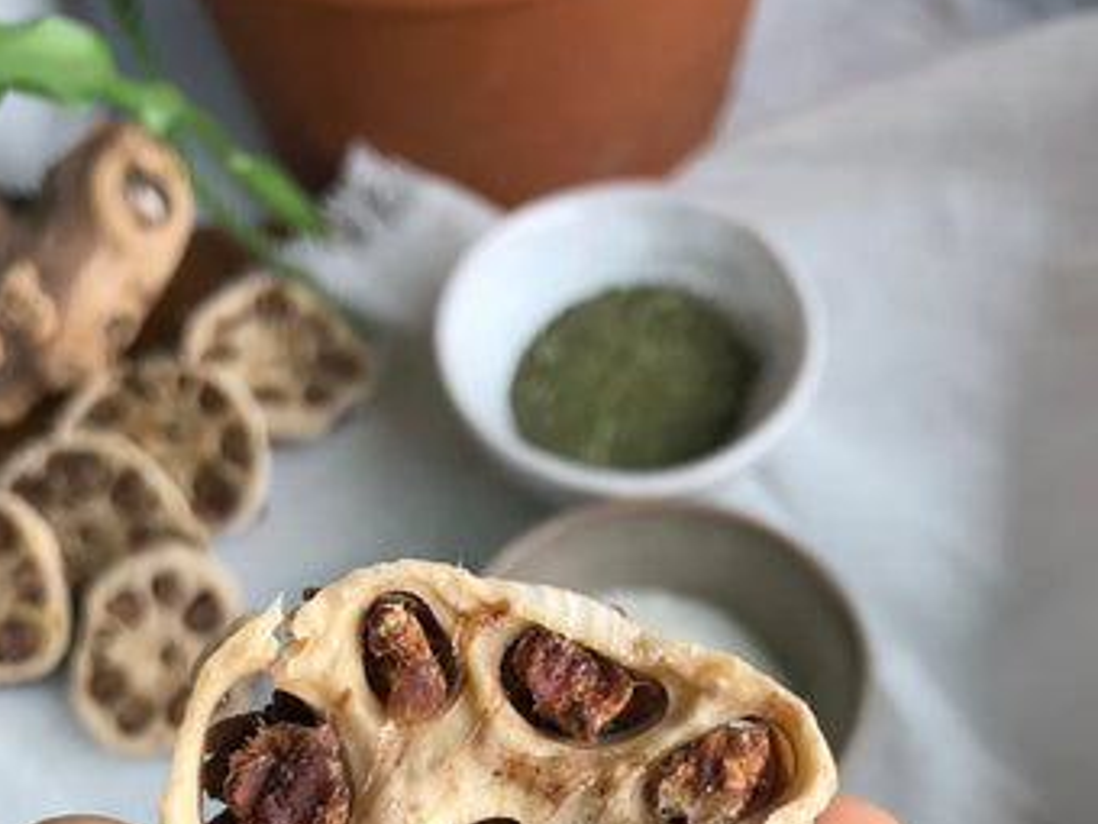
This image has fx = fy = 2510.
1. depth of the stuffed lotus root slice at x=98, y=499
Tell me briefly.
Depth: 0.547 m.
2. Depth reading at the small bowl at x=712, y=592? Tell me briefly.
Roughly 0.517 m.
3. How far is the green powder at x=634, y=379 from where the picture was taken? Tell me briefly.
I'd say 0.550 m.
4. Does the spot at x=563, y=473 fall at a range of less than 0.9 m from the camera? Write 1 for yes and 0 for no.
1
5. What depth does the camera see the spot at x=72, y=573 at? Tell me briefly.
I'd say 0.543 m.
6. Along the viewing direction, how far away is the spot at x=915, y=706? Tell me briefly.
It's roughly 0.523 m from the lens.
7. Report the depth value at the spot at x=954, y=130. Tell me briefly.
Somewhere near 0.577 m.
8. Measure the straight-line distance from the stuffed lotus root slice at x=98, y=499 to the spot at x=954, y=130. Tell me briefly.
I get 0.213 m.
